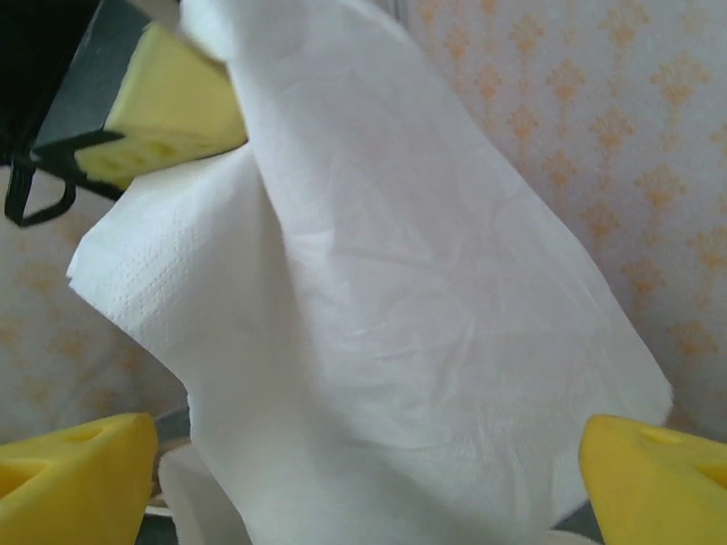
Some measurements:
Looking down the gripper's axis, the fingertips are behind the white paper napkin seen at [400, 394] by 3.8 centimeters.
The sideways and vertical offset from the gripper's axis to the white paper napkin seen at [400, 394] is 1.0 centimeters to the right and 2.3 centimeters down.
